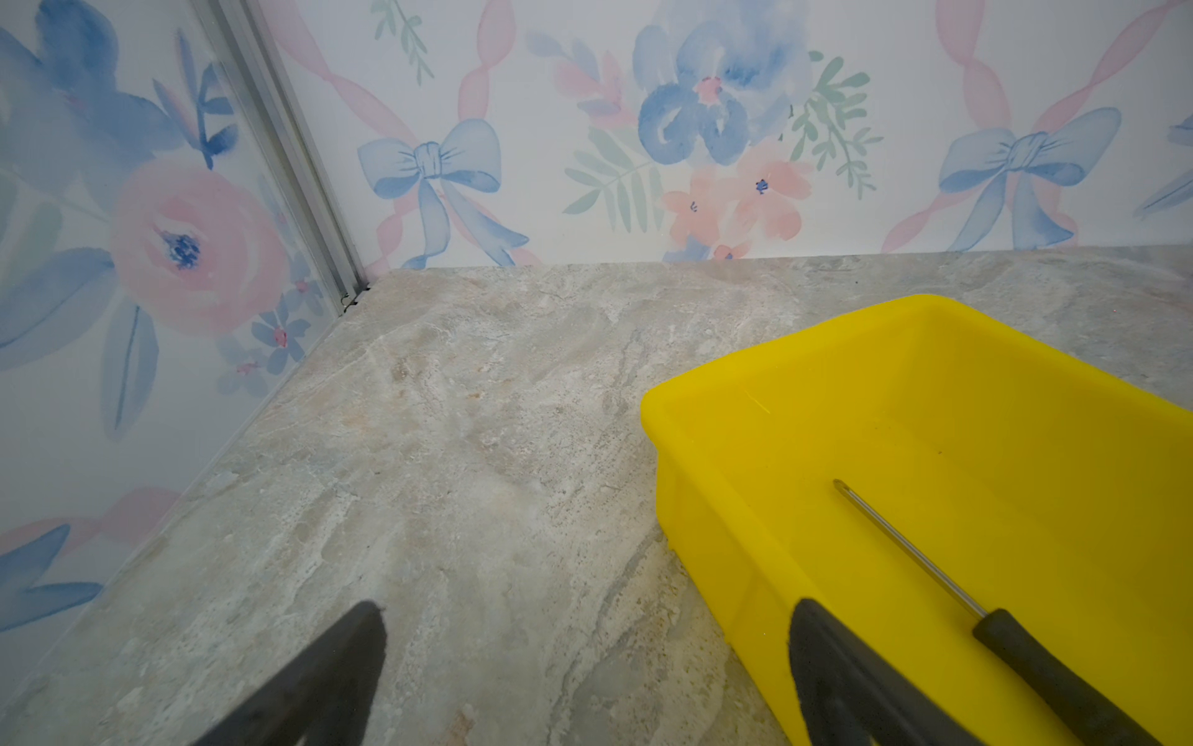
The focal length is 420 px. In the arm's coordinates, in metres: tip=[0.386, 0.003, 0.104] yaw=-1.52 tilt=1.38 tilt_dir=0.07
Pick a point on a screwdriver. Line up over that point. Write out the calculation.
Screwdriver: pixel (1083, 708)
Going straight down, the gripper lands: below the image
Offset right in the image ≈ 0.159 m
Offset up in the image ≈ 0.003 m
Image right, in the arm's axes = (cos(yaw), sin(yaw)) = (cos(-1.52), sin(-1.52)) = (0.051, -0.999)
Image up, in the arm's axes = (-sin(yaw), cos(yaw)) = (0.999, 0.051)
Move = offset right × image right + offset up × image up = 0.159 × (0.051, -0.999) + 0.003 × (0.999, 0.051) = (0.011, -0.159) m
Goal = tip + move = (0.386, 0.003) + (0.011, -0.159) = (0.397, -0.156) m
Distance to move = √(0.011² + (-0.159)²) = 0.159 m
Lined up already (within 0.02 m)? 0.159 ≥ 0.02, so no
